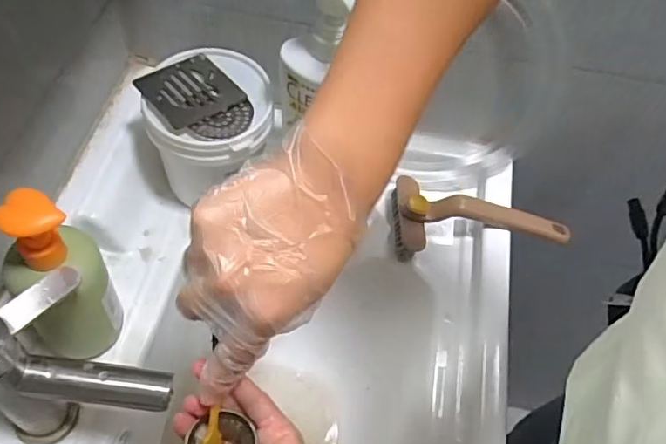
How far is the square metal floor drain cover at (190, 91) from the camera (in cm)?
52.9
